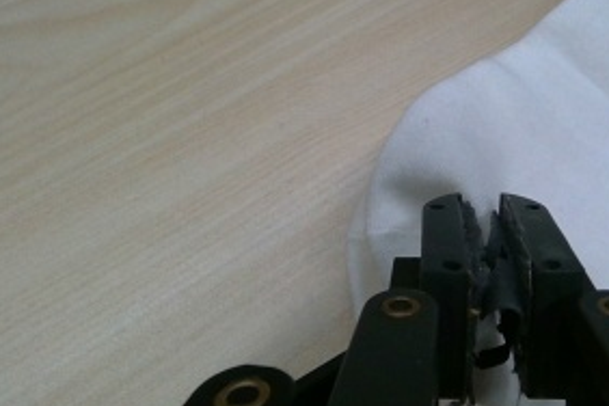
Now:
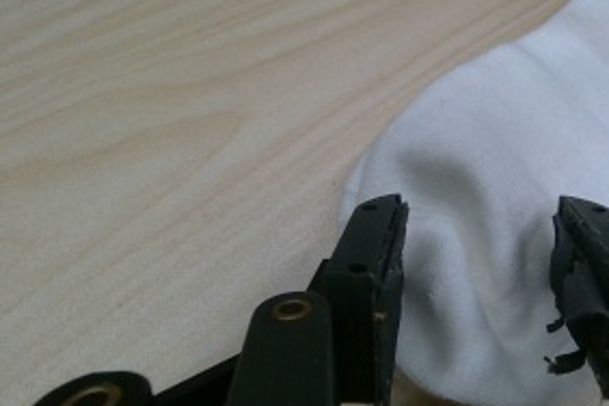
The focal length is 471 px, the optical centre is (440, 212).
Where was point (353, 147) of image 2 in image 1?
[275, 21]
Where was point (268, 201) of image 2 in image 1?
[210, 53]
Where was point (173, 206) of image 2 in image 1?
[140, 53]
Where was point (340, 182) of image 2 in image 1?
[263, 43]
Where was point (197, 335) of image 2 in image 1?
[154, 131]
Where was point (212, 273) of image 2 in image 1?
[166, 95]
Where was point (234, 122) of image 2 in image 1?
[188, 2]
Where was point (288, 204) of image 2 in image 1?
[224, 55]
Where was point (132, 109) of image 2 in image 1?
out of view
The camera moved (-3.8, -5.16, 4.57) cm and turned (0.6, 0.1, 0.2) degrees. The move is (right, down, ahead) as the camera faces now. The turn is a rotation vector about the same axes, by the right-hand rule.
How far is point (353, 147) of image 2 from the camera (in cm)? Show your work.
Same point in image 1: (275, 21)
Lens distortion: small
With the camera's turn undone = (275, 21) rotated by (-0.6, -0.1, -0.2) degrees = (274, 27)
Disparity in y = 27 - 147 = -120 px
Pixels from centre = 27 - 212 = -185 px
Depth = (focal length * move down - pixels from centre * move ahead) / disparity = (471 * (-5.16) - (-185) * 4.57) / (-120) = (-2430.36 - (-845.45)) / (-120) = -1584.91 / (-120) = 13.2 cm
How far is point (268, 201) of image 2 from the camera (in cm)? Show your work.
Same point in image 1: (210, 53)
Lens distortion: small
With the camera's turn undone = (210, 53) rotated by (-0.6, -0.1, -0.2) degrees = (209, 59)
Disparity in y = 59 - 201 = -142 px
Pixels from centre = 59 - 212 = -153 px
Depth = (focal length * move down - pixels from centre * move ahead) / disparity = (471 * (-5.16) - (-153) * 4.57) / (-142) = (-2430.36 - (-699.21)) / (-142) = -1731.15 / (-142) = 12.2 cm
